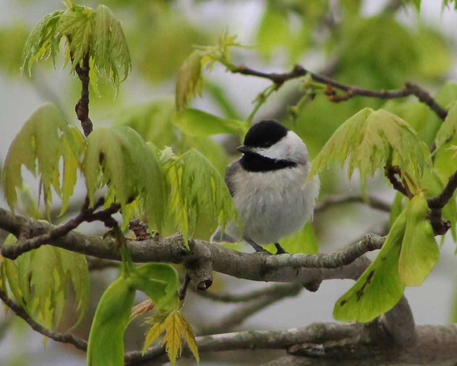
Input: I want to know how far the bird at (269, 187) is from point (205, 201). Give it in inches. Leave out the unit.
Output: 6.8
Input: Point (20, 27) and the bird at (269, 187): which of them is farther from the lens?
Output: point (20, 27)
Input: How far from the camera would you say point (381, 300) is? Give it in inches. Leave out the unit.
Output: 12.3
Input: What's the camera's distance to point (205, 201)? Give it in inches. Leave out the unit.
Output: 12.8
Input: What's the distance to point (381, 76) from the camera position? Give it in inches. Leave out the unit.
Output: 22.3
